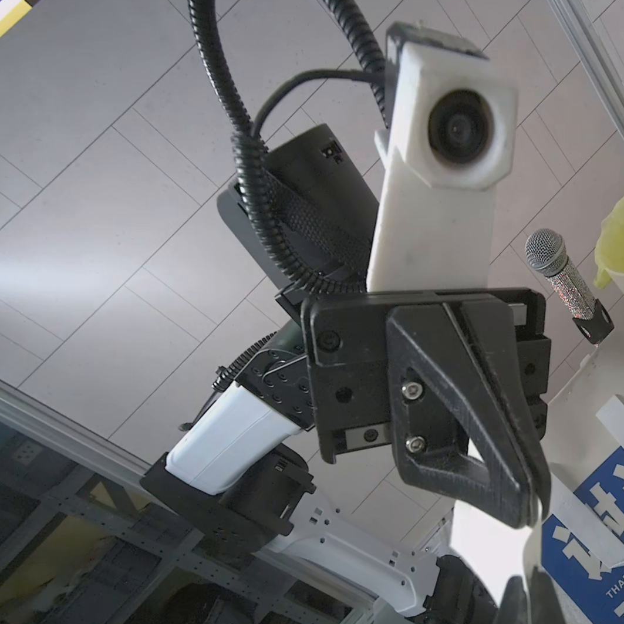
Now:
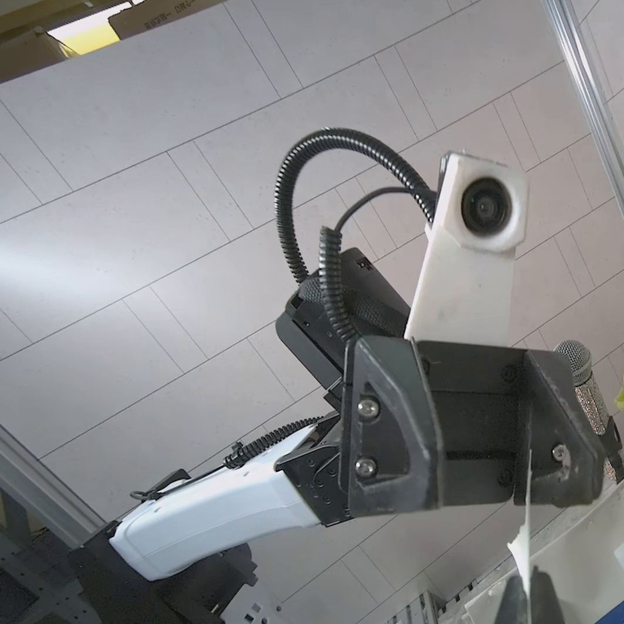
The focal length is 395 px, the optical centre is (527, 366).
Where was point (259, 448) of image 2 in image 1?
moved
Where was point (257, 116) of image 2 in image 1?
[184, 63]
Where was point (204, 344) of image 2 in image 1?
[210, 311]
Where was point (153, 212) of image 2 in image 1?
[121, 192]
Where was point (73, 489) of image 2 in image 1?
[145, 458]
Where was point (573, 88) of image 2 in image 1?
out of view
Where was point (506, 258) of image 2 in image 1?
moved
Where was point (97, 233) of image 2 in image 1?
[79, 225]
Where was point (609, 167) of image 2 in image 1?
[567, 27]
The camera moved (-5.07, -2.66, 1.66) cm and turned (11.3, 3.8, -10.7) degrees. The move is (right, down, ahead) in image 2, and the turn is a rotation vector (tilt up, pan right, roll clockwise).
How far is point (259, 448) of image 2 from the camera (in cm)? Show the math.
Match in image 1: it moved, so can't triangulate
Estimated depth ≈ 30.9 cm
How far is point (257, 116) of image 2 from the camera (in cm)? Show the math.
Match in image 1: (184, 63)
Lens distortion: small, but non-square pixels can throw off triangulation
Estimated depth ≈ 59.0 cm
